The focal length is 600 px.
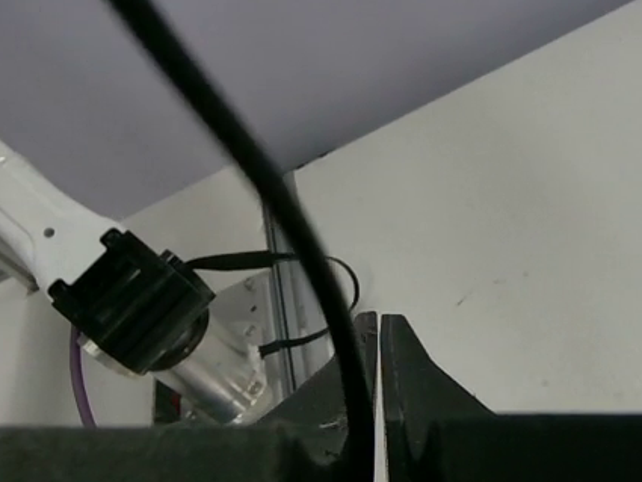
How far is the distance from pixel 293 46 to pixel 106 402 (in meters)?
0.393

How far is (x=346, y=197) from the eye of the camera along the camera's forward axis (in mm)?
597

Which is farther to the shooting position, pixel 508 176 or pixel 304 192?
pixel 304 192

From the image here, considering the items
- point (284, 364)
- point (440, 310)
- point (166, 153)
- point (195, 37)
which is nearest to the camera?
point (440, 310)

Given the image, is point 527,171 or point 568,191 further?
point 527,171

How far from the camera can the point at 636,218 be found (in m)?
0.421

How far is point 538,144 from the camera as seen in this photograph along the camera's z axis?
517 millimetres

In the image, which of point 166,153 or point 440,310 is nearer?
point 440,310

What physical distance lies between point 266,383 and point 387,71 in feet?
1.200

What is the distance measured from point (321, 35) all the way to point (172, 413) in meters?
0.393

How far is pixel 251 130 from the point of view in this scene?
2.242 feet

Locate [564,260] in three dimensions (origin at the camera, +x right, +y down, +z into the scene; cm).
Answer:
(18.2, 1.5, 42.9)

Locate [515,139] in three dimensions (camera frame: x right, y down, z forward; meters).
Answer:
(0.181, -0.094, 0.535)

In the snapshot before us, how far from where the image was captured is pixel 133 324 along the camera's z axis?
1.251 feet

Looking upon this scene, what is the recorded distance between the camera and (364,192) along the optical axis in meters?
0.589

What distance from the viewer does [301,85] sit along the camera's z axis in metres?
0.654

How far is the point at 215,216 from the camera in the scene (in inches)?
26.31

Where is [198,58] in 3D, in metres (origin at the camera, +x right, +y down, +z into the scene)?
(-0.123, -0.186, 0.618)

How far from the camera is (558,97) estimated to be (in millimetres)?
543

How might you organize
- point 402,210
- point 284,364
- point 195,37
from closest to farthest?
point 284,364
point 402,210
point 195,37

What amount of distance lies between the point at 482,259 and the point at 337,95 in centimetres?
28.9

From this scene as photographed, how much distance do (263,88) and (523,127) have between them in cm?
28.1

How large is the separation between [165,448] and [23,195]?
1.351 ft
